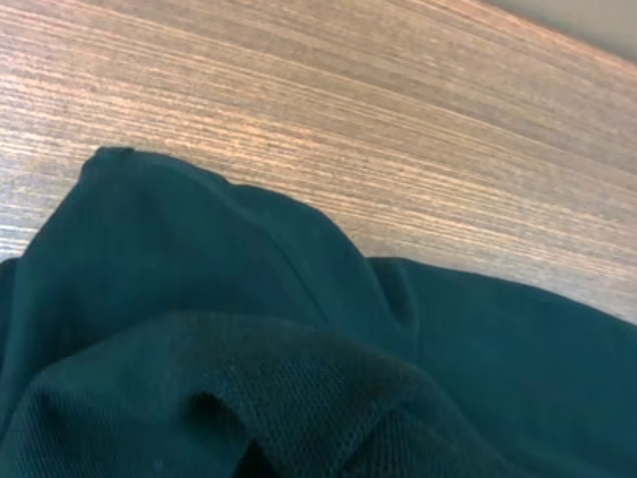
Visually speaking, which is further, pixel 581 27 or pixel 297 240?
pixel 581 27

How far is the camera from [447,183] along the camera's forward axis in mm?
275

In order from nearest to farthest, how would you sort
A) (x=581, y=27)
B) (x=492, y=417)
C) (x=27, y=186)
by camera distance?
(x=27, y=186) → (x=492, y=417) → (x=581, y=27)

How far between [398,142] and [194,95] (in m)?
0.107

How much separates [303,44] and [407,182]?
0.092m

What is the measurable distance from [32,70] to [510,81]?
26.5 cm

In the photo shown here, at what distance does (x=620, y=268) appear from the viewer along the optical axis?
29.9 centimetres

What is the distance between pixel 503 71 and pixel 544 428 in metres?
0.211

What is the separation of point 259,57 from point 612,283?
0.234 metres

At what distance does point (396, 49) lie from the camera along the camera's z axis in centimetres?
29.6

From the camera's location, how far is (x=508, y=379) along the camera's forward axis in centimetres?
24.6

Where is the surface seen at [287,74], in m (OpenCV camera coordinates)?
(-0.016, -0.084, 0.263)

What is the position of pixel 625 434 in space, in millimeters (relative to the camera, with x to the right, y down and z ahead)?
(156, 99, 257)

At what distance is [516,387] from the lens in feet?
0.808

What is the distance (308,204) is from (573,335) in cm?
15.3

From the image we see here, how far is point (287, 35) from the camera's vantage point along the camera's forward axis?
0.892 feet

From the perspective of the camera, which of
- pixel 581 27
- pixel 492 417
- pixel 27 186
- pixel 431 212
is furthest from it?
pixel 581 27

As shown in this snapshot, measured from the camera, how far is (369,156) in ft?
0.865

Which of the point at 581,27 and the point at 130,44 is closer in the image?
the point at 130,44

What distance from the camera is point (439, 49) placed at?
1.010 ft

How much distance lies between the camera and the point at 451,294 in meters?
0.246

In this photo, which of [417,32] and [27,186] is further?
[417,32]

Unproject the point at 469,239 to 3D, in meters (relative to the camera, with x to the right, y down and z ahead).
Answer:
(0.079, 0.000, 0.268)
